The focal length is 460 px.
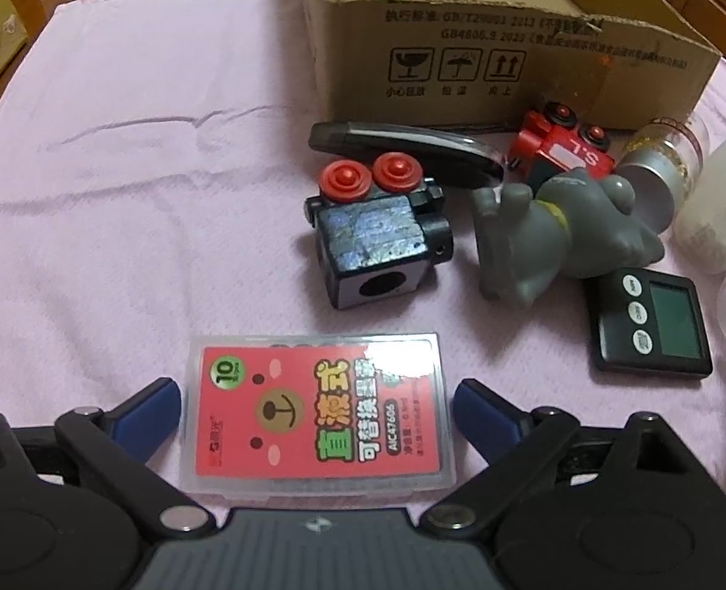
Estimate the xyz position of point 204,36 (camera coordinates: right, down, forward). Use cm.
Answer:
(-10.5, -17.7, 26.0)

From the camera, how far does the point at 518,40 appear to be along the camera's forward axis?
0.580 ft

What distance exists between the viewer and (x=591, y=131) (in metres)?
0.197

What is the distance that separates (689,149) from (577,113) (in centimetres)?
6.8

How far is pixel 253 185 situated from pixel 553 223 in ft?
0.418

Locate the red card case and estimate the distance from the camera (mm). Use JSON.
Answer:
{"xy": [317, 416], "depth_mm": 137}

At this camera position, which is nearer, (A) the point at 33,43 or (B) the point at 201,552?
(B) the point at 201,552

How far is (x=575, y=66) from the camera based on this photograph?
0.632ft

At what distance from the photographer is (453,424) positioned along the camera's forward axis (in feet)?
0.487

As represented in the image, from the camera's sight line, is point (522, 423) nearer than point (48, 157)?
Yes

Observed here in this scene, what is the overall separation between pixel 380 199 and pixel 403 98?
70mm

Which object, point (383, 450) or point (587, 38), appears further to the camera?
point (587, 38)

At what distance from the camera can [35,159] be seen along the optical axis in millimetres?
196

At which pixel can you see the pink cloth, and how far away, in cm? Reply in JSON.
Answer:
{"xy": [110, 171], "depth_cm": 19.4}

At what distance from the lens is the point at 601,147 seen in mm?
195

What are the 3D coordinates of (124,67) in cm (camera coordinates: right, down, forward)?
(-15.3, -14.9, 24.0)

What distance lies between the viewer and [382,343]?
0.149m

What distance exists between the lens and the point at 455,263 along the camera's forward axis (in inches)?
7.29

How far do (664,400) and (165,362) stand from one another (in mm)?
204
